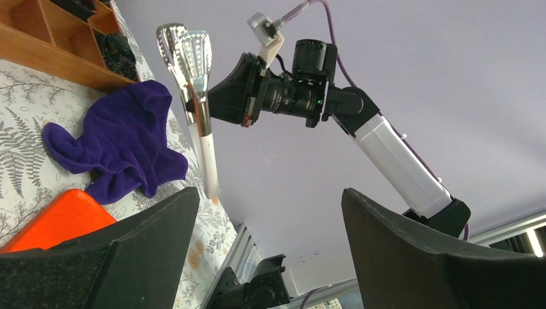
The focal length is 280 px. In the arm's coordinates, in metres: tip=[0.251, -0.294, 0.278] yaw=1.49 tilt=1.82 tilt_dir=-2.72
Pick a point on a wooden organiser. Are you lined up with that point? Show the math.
Wooden organiser: pixel (48, 41)
Going straight down, the gripper lands: below the image
Error right in the image: about -0.221 m
Error up in the image: about 0.252 m
Image right, in the arm's axes = (cos(yaw), sin(yaw)) = (cos(1.49), sin(1.49)) = (0.081, 0.997)
Image up, in the arm's axes = (-sin(yaw), cos(yaw)) = (-0.997, 0.081)
Move = error right * image right + error up * image up = -0.221 * (0.081, 0.997) + 0.252 * (-0.997, 0.081) = (-0.269, -0.200) m
Goal = tip + move = (0.251, -0.294) + (-0.269, -0.200) = (-0.018, -0.494) m
Distance to move = sqrt((-0.269)^2 + (-0.200)^2) = 0.335 m
Lined up (within 0.02 m)? 0.335 >= 0.02, so no
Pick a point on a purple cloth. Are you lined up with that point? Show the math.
Purple cloth: pixel (120, 149)
Going straight down, the gripper lands: below the image
Error right in the image: about -0.059 m
Error up in the image: about 0.270 m
Image right, in the arm's axes = (cos(yaw), sin(yaw)) = (cos(1.49), sin(1.49)) = (0.081, 0.997)
Image up, in the arm's axes = (-sin(yaw), cos(yaw)) = (-0.997, 0.081)
Move = error right * image right + error up * image up = -0.059 * (0.081, 0.997) + 0.270 * (-0.997, 0.081) = (-0.274, -0.037) m
Goal = tip + move = (0.251, -0.294) + (-0.274, -0.037) = (-0.023, -0.331) m
Distance to move = sqrt((-0.274)^2 + (-0.037)^2) = 0.276 m
Lined up (within 0.02 m)? 0.276 >= 0.02, so no
